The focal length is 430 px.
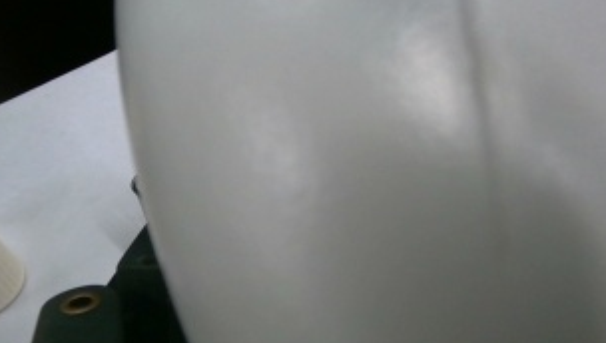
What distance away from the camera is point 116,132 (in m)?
0.43

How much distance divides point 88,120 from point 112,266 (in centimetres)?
18.4

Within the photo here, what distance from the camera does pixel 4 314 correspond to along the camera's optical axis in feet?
0.97

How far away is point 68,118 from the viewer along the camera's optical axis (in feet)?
1.45

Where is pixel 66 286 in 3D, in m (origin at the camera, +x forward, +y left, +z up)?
(0.316, 0.180, -0.087)

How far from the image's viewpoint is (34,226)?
0.35m

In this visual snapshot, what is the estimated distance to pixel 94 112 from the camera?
0.45 meters

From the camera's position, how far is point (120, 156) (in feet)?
1.35

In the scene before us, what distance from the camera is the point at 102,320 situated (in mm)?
67

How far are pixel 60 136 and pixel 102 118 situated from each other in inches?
1.76

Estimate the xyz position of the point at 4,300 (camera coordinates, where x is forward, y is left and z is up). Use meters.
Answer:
(0.297, 0.216, -0.093)

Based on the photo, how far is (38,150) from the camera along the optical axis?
1.343 ft

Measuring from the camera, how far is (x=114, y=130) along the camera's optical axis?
0.43 meters

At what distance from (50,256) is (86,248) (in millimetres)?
28

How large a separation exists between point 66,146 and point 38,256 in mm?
126

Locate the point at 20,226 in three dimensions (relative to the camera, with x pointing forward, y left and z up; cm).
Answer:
(34.9, 23.8, -4.6)
